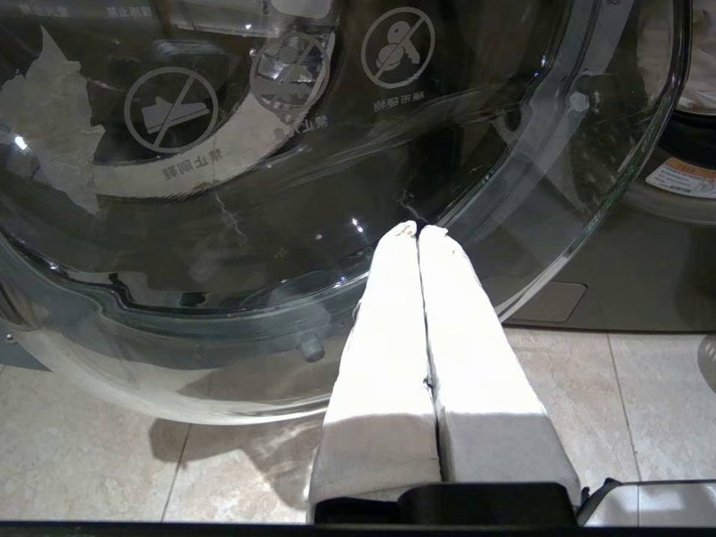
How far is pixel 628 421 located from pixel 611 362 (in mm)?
103

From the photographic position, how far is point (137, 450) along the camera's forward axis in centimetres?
74.7

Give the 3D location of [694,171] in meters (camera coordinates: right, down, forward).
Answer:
(0.412, -0.119, 0.578)

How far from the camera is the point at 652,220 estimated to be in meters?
0.598

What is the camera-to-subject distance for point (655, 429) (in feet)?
2.410

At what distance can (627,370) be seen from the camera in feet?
2.616

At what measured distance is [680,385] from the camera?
77.7cm

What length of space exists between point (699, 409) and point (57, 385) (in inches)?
41.57

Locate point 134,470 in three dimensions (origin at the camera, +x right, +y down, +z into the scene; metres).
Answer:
(-0.334, 0.304, 0.727)

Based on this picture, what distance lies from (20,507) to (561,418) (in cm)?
81.4

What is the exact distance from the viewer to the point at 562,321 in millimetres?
810

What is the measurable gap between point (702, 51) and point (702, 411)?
0.538 m

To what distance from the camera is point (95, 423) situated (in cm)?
77.6

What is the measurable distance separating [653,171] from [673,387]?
405mm

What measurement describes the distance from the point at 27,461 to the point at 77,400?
106mm

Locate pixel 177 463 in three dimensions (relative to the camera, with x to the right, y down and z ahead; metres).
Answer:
(-0.272, 0.295, 0.733)

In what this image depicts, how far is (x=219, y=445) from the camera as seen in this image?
74.8cm

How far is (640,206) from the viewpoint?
1.912 ft
